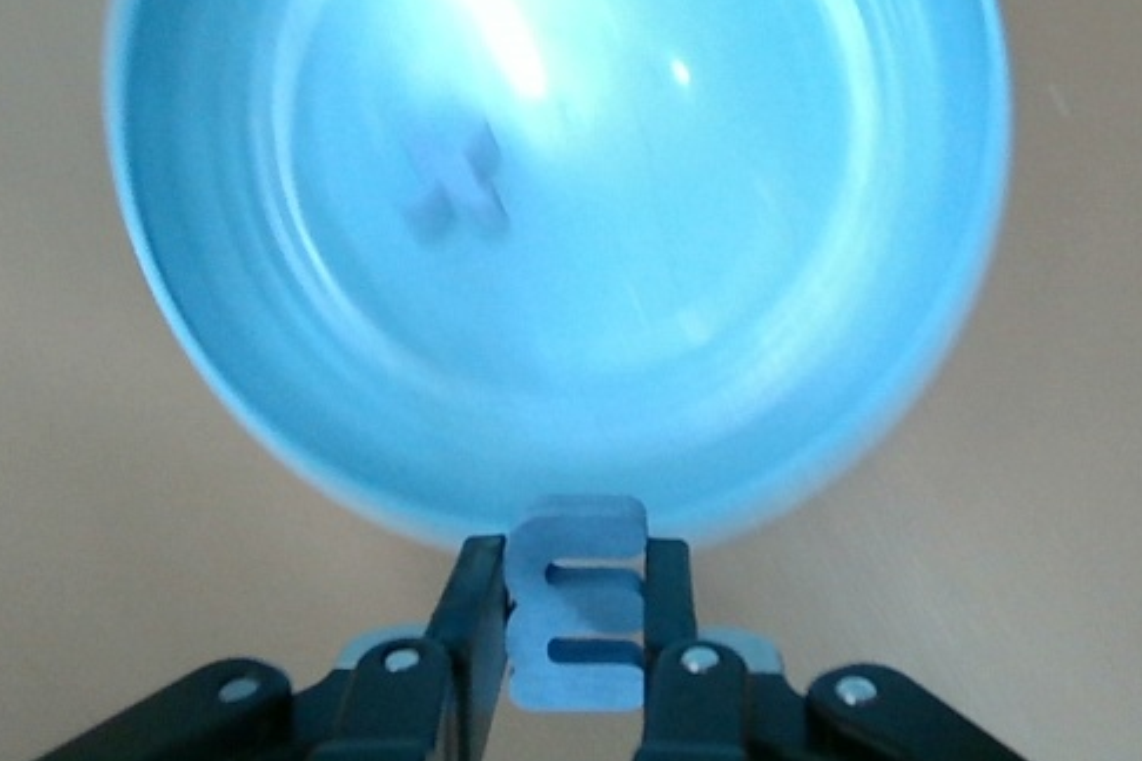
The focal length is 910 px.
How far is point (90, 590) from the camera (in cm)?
22.6
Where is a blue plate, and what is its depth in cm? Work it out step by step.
Pixel: (558, 102)
Opposite edges: (109, 124), (1006, 124)
Apparent size = 1006 - 109 = 897 px
Actual size ≈ 19.9 cm
Distance = focal length · actual size / apparent size = 910 · 19.9 / 897 = 20.2 cm
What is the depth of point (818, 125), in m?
0.224
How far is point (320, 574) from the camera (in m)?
0.230
